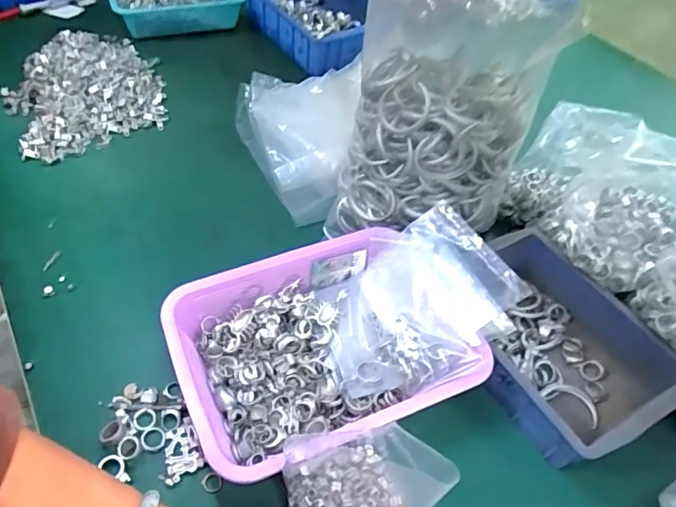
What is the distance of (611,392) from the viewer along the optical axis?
0.61 m

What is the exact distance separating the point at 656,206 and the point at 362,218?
1.276ft

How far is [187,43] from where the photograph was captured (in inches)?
39.87

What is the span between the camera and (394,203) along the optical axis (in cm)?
66.3

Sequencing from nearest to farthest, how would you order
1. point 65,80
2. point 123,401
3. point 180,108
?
point 123,401
point 65,80
point 180,108

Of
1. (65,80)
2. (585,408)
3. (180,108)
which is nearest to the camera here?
(585,408)

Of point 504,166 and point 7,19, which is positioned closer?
point 504,166

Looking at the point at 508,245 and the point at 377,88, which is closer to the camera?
the point at 377,88

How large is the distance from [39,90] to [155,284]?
0.44m

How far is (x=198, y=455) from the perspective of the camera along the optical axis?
20.30 inches

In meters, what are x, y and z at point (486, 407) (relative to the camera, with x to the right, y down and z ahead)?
(0.163, 0.170, 0.594)

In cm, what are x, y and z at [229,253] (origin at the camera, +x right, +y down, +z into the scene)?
(-14.3, 0.0, 67.7)

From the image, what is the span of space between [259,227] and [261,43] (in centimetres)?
51.9

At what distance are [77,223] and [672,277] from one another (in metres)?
0.72

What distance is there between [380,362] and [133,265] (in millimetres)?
337

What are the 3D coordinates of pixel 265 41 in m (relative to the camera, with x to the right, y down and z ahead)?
(-0.148, -0.430, 1.051)

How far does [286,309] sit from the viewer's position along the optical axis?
1.982ft

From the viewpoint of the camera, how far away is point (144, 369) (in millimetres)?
562

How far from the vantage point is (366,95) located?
2.100ft

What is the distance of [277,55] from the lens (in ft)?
3.44

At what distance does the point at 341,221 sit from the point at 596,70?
697 mm

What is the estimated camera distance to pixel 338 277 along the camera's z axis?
645 millimetres

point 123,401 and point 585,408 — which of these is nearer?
point 123,401
